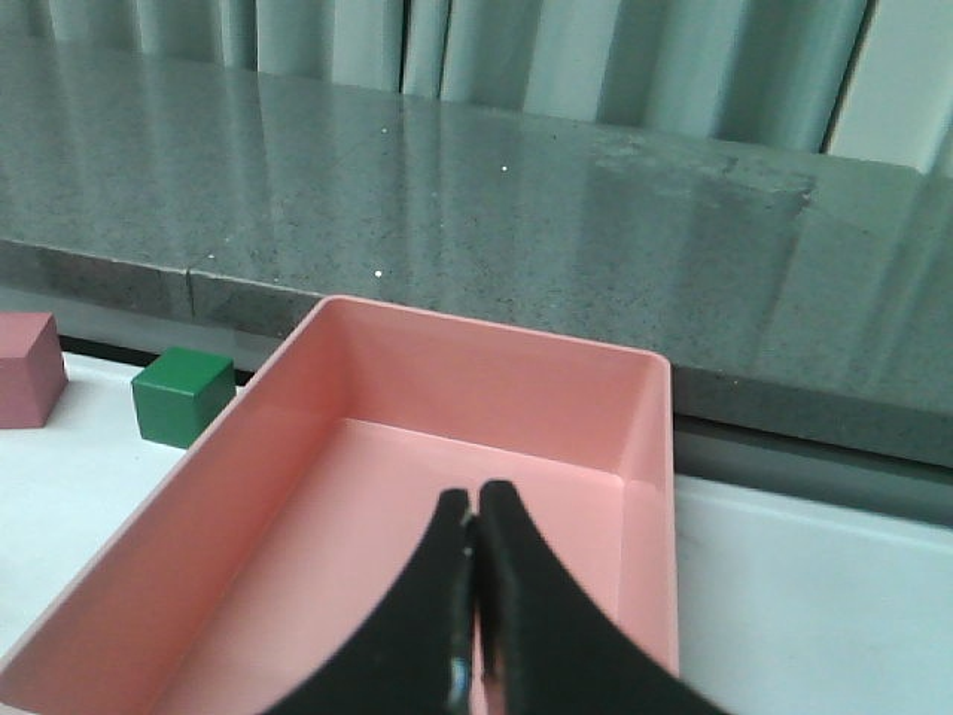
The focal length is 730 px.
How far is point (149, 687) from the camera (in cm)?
34.6
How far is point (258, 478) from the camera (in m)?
0.431
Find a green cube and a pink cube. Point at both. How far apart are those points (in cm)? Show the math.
Green cube: at (180, 393), depth: about 49.0 cm
Pink cube: at (32, 356), depth: about 50.0 cm
Difference in the image plane: about 10.7 cm
Depth difference = 50.0 - 49.0 = 1.0 cm
Straight-line distance = sqrt(difference in the image plane^2 + depth difference^2) = sqrt(10.7^2 + 1.0^2) = 10.7 cm
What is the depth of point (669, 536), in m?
0.351
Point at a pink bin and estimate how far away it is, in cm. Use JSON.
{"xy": [289, 517], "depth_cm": 45.9}
